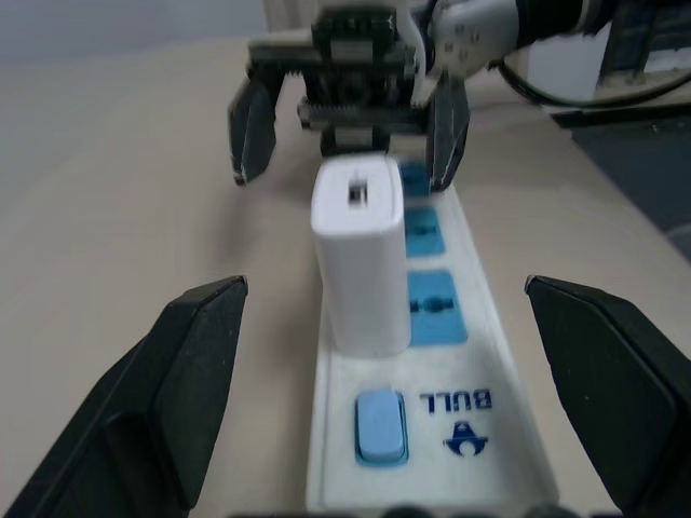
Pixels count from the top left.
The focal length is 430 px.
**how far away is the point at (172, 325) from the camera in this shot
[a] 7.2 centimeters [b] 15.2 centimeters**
a

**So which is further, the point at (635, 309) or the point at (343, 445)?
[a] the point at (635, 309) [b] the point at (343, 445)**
b

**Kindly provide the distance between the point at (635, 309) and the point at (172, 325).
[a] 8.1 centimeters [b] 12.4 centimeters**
a

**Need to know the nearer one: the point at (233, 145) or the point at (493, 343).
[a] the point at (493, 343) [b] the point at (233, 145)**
a

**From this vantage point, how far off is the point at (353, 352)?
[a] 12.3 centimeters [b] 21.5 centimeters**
a

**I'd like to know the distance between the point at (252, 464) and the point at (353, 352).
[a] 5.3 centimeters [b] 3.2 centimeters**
a

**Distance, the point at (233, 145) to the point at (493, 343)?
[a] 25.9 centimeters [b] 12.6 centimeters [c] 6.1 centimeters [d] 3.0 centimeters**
b

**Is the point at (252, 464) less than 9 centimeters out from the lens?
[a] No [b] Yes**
a

